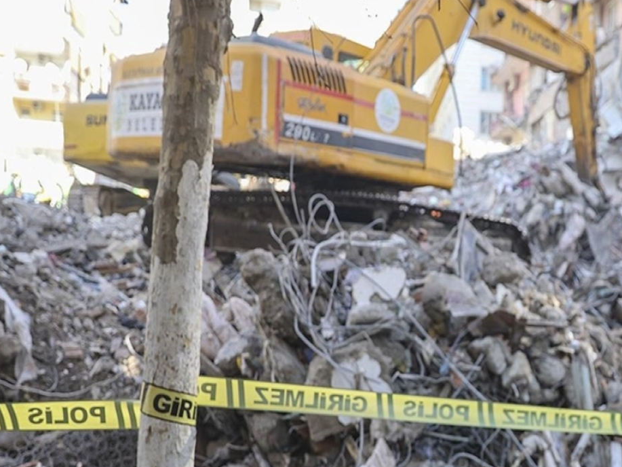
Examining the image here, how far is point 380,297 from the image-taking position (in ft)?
17.8

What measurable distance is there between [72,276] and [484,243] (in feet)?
14.2

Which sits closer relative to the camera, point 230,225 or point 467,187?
point 230,225

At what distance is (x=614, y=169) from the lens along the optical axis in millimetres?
20321

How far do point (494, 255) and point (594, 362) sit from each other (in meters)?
1.51

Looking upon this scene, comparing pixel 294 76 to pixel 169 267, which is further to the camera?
pixel 294 76

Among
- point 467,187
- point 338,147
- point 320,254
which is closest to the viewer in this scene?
point 320,254

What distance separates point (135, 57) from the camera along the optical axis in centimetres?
722

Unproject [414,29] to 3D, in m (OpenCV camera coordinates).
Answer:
(1.13, -2.23, 8.30)

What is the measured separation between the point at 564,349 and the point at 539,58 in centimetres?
646

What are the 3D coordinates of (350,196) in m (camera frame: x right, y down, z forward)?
(0.42, -0.40, 8.11)

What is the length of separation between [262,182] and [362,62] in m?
2.18

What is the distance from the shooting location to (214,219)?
26.1 feet

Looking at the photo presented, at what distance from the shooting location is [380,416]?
14.0 feet

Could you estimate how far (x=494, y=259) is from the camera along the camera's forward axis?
659 cm

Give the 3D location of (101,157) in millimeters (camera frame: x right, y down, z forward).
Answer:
(-2353, -857, 8479)

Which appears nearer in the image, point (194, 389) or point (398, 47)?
point (194, 389)

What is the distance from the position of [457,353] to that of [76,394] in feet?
8.63

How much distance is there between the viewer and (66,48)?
38520mm

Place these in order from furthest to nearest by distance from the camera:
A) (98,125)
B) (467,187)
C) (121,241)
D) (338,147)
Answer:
(467,187)
(121,241)
(98,125)
(338,147)

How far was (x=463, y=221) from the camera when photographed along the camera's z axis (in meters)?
6.88

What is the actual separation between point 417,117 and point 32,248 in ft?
16.1

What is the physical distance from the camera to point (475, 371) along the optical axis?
4.96 meters
